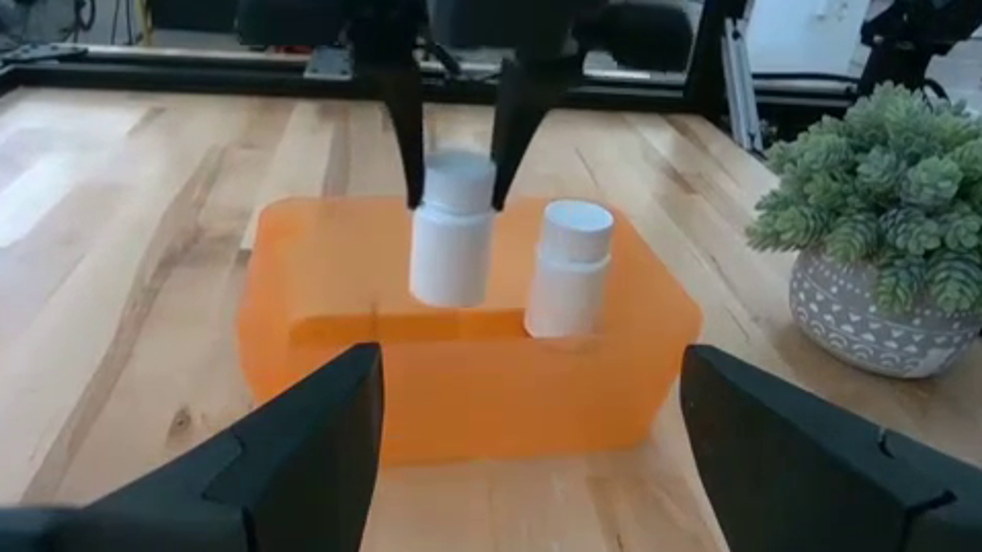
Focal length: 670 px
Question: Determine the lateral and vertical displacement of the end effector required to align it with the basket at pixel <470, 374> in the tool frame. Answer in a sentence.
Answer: Shift it 1.3 centimeters left and 7.6 centimeters down.

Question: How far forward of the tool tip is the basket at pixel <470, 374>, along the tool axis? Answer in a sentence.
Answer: The basket at pixel <470, 374> is 13.2 centimeters ahead.

